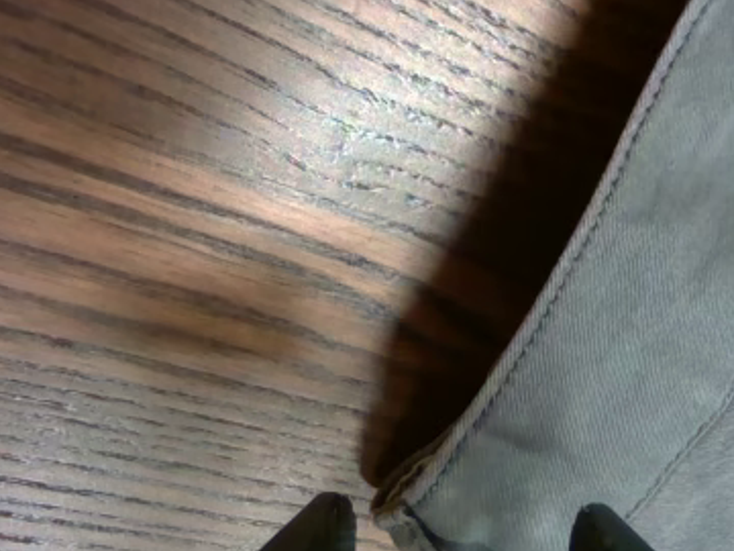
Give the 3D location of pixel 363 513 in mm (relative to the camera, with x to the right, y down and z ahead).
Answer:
(0, 47, 132)

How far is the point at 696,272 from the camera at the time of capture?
13.2 cm

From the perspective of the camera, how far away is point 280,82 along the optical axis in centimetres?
10.6

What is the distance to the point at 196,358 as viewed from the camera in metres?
0.115

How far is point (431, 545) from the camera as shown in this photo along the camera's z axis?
129 mm

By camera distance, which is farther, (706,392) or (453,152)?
(706,392)

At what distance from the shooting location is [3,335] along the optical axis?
108 millimetres

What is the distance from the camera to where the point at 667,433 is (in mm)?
140

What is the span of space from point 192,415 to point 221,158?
44 mm

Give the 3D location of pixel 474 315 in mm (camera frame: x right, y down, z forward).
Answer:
(21, 8, 125)

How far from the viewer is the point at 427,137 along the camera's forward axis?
11.4 centimetres

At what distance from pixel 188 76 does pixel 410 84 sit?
34 mm

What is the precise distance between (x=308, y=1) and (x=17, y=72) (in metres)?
0.041

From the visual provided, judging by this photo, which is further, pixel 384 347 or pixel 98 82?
pixel 384 347

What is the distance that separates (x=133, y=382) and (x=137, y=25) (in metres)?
0.055

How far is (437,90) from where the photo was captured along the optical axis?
0.367 feet

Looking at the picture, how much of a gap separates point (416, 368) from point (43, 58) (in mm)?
76

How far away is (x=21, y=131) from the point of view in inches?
3.97

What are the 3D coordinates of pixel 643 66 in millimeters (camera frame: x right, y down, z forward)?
(52, -39, 118)

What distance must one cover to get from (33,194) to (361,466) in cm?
7.2
